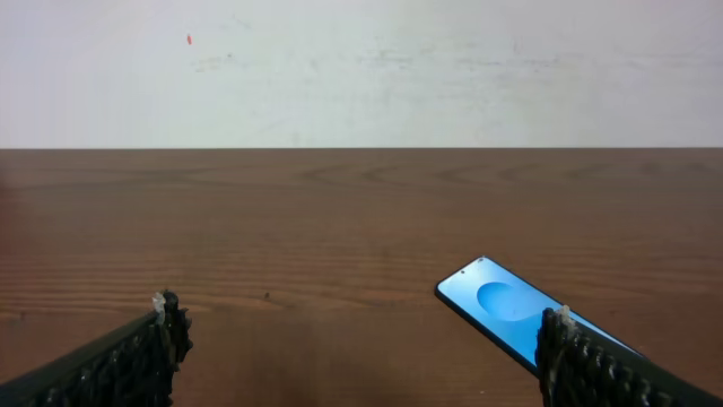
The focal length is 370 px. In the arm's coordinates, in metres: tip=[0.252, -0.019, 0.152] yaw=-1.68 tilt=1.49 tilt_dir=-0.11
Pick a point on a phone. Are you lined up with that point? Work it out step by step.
Phone: at (495, 300)
Spot straight below the gripper: below the image
Gap right in the image ≈ 0.116 m
Gap up in the image ≈ 0.166 m
Image right, in the arm's axes = (cos(yaw), sin(yaw)) = (cos(-1.68), sin(-1.68)) = (-0.109, -0.994)
Image up, in the arm's axes = (-sin(yaw), cos(yaw)) = (0.994, -0.109)
Move = gap right * image right + gap up * image up = 0.116 * (-0.109, -0.994) + 0.166 * (0.994, -0.109) = (0.152, -0.133) m
Goal = tip + move = (0.252, -0.019) + (0.152, -0.133) = (0.404, -0.152) m
Length of the move = sqrt(0.152^2 + (-0.133)^2) = 0.202 m
Lined up (within 0.02 m)? 0.202 >= 0.02, so no
